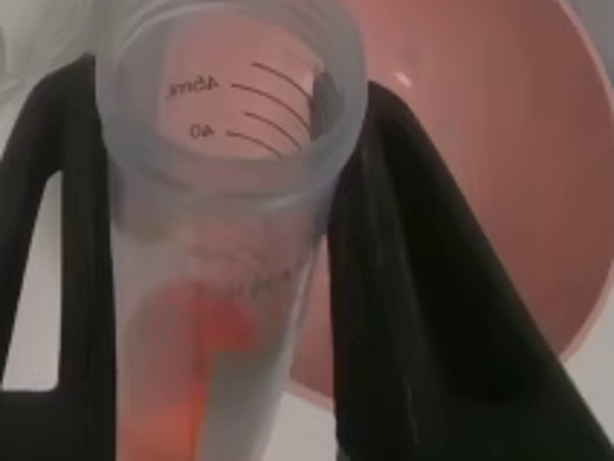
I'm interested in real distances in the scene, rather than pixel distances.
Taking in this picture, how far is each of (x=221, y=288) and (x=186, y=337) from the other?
0.012 metres

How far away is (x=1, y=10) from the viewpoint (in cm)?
28.9

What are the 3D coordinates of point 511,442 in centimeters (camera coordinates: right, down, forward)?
(1.6, 1.6, 8.0)

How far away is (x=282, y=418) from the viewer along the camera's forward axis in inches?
12.75

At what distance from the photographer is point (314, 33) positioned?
117mm

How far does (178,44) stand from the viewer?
12.0 cm

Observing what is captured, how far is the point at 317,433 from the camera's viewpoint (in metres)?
0.328

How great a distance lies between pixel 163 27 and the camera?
0.384 feet

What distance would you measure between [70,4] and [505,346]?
24.6cm

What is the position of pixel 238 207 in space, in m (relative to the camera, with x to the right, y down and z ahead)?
(-0.008, -0.003, 0.105)

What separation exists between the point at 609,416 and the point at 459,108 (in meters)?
0.138

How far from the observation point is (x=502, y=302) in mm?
92

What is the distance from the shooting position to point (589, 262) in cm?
30.1

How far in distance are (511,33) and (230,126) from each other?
7.82 inches

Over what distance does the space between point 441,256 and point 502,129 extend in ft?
0.774

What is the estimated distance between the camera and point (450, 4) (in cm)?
31.0

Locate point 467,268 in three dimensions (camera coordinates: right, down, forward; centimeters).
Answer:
(1.5, 0.3, 9.6)
